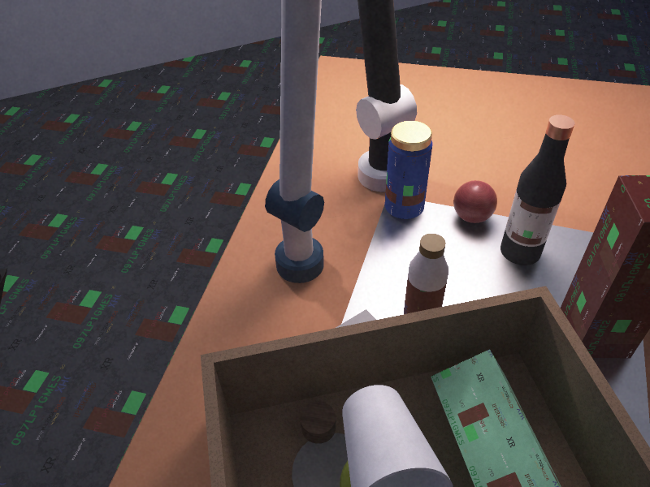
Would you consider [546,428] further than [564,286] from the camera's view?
No

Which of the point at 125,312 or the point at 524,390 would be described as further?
the point at 125,312

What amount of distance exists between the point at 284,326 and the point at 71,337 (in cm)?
117.9

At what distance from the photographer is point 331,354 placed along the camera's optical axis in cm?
64.1

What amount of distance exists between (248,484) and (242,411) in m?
0.087

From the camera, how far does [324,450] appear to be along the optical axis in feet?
2.132

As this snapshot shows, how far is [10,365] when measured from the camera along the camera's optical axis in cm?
164.6

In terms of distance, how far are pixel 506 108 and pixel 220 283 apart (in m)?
0.677

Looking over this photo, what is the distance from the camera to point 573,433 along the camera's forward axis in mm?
635

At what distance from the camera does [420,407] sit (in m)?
0.687

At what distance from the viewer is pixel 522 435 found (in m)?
0.564

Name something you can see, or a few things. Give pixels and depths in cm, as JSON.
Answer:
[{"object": "jar", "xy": [408, 169], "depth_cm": 83.8}, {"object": "box", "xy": [615, 275], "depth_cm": 61.6}, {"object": "bottle", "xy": [426, 275], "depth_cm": 68.3}]

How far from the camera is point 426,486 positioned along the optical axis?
1.715 feet

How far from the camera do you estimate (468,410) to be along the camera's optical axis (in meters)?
0.602

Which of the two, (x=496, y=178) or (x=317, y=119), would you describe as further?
(x=317, y=119)

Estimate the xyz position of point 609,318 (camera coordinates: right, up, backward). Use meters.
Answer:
(0.335, -0.088, -0.670)

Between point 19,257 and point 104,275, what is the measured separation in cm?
32.6

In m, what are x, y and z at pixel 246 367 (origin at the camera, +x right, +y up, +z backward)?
(-0.086, -0.135, -0.623)
